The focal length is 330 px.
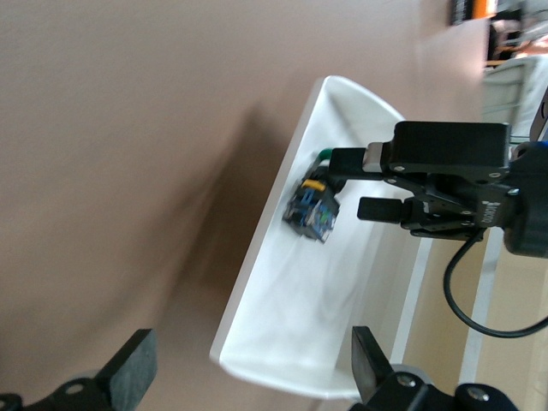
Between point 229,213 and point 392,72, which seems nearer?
point 229,213

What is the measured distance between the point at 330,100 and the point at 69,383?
28.2 cm

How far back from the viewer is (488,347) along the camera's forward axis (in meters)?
0.322

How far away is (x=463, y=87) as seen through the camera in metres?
1.074

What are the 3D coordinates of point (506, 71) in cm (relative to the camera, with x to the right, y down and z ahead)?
(123.7, -74.2, 177.1)

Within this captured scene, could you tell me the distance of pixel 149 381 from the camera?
143mm

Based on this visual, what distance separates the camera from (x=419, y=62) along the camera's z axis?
713 millimetres

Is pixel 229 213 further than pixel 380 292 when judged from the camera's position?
No

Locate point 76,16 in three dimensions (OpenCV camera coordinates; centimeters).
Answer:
(-12.7, -12.3, 21.0)

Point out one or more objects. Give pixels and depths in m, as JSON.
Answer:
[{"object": "button", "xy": [313, 211], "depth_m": 0.275}, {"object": "drawer", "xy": [291, 316], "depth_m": 0.331}]

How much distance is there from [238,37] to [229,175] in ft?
0.432

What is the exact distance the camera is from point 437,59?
0.815 meters

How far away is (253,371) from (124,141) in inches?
8.11

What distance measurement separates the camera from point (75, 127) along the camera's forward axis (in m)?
0.219

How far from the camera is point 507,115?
1.745 meters

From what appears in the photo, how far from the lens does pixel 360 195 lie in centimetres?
38.9

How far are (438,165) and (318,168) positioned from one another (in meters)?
0.110

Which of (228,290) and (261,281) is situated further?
(228,290)
